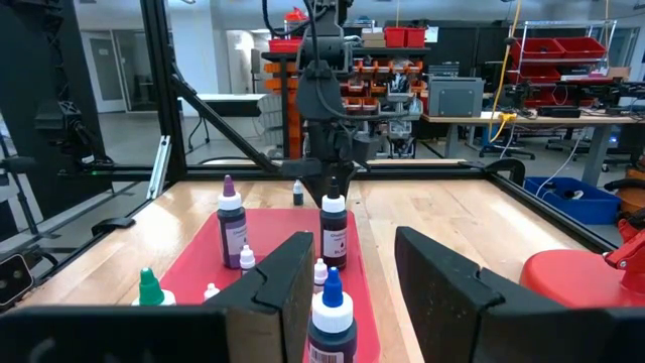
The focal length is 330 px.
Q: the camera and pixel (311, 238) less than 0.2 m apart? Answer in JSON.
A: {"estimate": true}
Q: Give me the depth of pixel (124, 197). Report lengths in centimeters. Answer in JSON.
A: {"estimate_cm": 262.4}
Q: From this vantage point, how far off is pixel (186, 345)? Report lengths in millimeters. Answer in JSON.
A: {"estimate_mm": 36}
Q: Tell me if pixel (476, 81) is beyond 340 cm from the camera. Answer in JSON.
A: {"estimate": false}
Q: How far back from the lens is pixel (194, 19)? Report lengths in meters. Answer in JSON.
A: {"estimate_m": 4.132}
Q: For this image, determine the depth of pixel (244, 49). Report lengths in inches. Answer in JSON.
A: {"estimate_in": 167.0}
